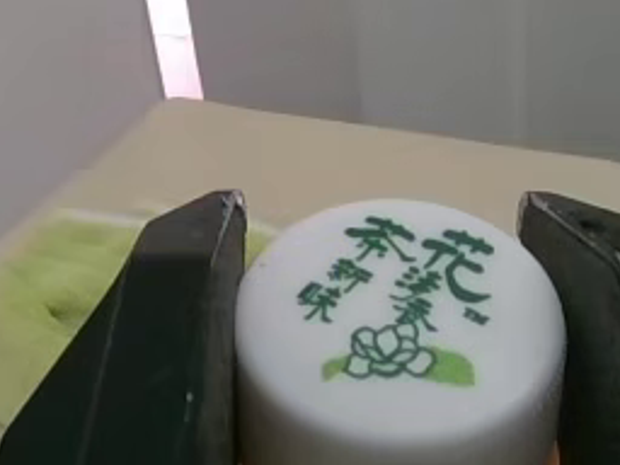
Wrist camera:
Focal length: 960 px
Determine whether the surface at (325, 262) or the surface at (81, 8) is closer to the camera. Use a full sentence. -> The surface at (325, 262) and the surface at (81, 8) differ in depth, and the closer of them is the surface at (325, 262).
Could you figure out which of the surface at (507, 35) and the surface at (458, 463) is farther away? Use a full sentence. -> For the surface at (507, 35) versus the surface at (458, 463), the deeper object is the surface at (507, 35).
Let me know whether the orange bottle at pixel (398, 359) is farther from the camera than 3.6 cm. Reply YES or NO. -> YES.
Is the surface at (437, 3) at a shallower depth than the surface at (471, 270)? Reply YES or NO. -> NO.
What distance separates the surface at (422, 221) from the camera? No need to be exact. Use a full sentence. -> The surface at (422, 221) has a depth from the camera of 9 cm.
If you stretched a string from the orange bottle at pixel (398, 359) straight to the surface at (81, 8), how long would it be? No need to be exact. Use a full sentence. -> The distance from the orange bottle at pixel (398, 359) to the surface at (81, 8) is 70 cm.
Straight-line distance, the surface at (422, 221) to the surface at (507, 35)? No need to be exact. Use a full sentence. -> The estimated distance from the surface at (507, 35) to the surface at (422, 221) is 95 cm.
